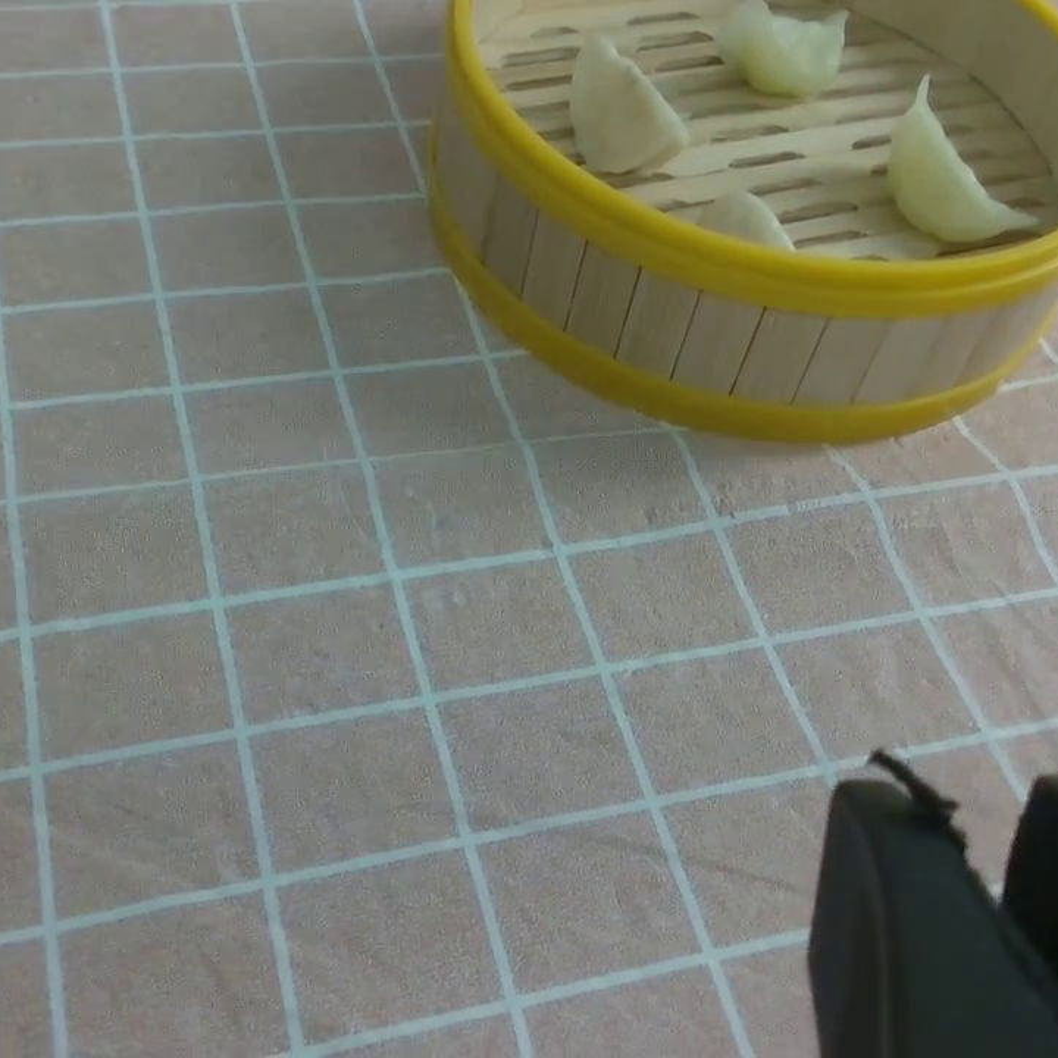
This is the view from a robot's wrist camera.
1. Could you tell me the width of the dumpling located at (631, 130) in mm? Reply in plain English.
The dumpling located at (631, 130) is roughly 29 millimeters across.
